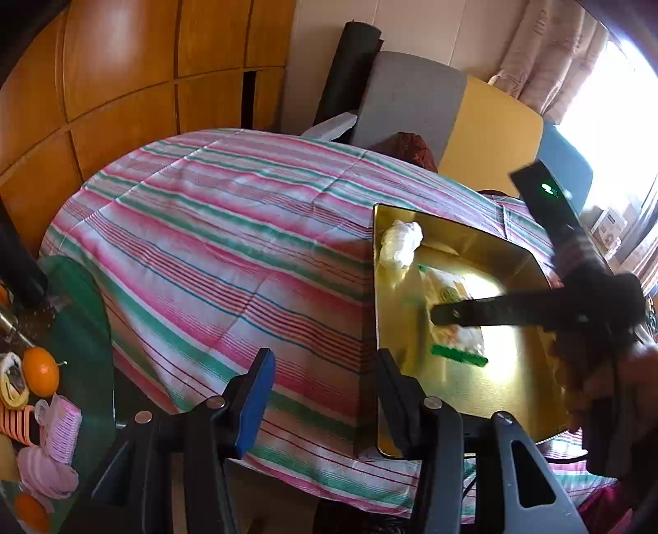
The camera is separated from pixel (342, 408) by 18.9 centimeters.
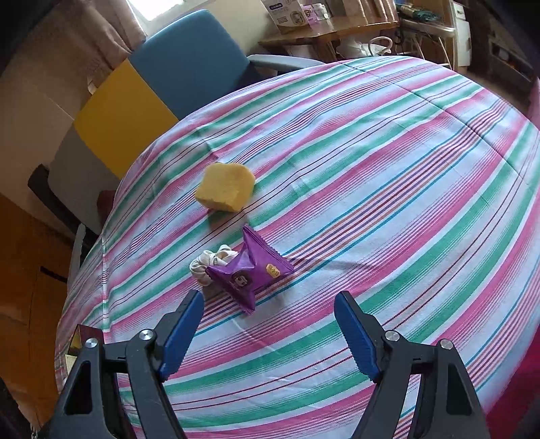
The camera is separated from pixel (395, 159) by 18.6 centimeters.
